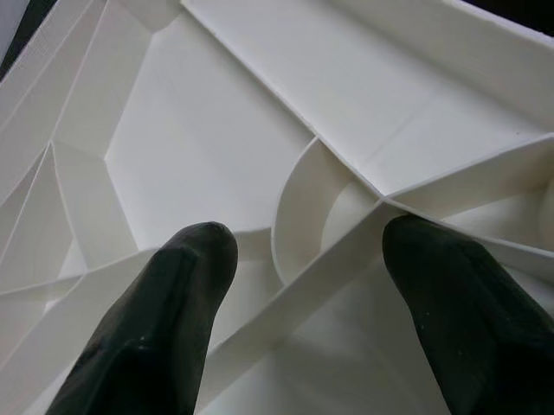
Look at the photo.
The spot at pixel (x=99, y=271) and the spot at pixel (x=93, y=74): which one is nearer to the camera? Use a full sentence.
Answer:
Of the two, the spot at pixel (x=99, y=271) and the spot at pixel (x=93, y=74), the one nearest the camera is the spot at pixel (x=99, y=271).
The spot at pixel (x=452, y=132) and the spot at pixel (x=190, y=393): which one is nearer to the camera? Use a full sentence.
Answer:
Of the two, the spot at pixel (x=452, y=132) and the spot at pixel (x=190, y=393), the one nearest the camera is the spot at pixel (x=190, y=393).
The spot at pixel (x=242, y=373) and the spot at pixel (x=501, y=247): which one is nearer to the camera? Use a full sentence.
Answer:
Of the two, the spot at pixel (x=242, y=373) and the spot at pixel (x=501, y=247), the one nearest the camera is the spot at pixel (x=501, y=247).
